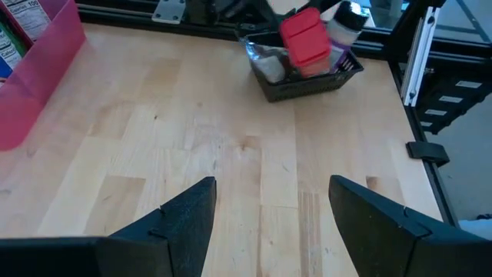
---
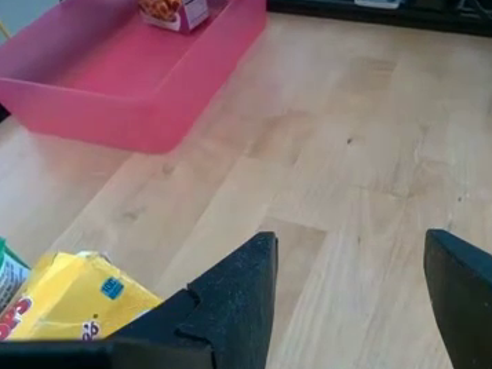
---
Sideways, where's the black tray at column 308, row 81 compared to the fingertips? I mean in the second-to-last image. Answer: right by 75 mm
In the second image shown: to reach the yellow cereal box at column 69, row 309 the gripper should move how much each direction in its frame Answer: left by 98 mm, then down by 49 mm, then forward by 39 mm
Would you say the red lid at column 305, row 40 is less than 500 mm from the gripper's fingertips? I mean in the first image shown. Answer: yes
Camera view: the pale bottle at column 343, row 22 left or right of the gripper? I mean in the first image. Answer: right
